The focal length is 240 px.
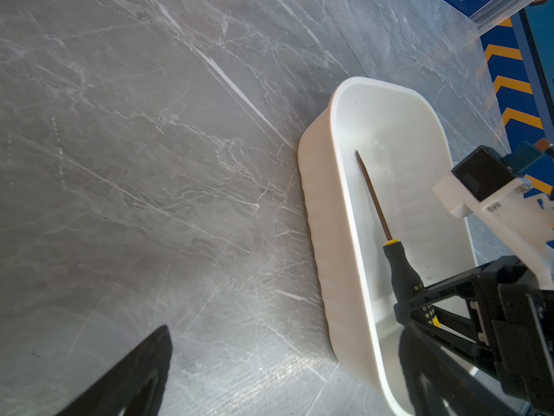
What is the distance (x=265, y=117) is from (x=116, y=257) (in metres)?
0.154

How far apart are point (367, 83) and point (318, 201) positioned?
3.96 inches

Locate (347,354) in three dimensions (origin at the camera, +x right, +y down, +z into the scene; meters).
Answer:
(0.056, 0.108, 0.184)

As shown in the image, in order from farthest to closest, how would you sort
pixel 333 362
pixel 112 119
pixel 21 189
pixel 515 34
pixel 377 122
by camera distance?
pixel 515 34
pixel 377 122
pixel 333 362
pixel 112 119
pixel 21 189

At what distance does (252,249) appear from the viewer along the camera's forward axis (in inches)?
7.54

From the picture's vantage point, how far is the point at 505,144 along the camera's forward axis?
52.2 centimetres

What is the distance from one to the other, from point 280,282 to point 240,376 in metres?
0.068

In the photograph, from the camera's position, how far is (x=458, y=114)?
421 millimetres

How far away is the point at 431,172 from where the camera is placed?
0.256 metres

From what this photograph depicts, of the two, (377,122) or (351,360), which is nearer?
(351,360)

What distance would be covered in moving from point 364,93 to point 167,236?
0.191 metres

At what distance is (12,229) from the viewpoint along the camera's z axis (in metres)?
0.132

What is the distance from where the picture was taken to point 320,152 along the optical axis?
18.7 cm

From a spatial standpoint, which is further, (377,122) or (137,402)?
(377,122)

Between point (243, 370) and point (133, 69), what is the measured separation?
217mm

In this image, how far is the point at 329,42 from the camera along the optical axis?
27.9 centimetres

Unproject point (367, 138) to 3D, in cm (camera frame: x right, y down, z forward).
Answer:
(10.9, -7.8, 27.5)

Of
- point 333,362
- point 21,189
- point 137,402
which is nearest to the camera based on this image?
point 137,402

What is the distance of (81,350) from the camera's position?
13.7 centimetres

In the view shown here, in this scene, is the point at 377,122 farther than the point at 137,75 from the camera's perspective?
Yes

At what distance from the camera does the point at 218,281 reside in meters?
0.176

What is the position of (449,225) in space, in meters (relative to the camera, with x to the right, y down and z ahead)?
(0.190, 0.018, 0.250)

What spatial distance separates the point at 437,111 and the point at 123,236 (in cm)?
46.6
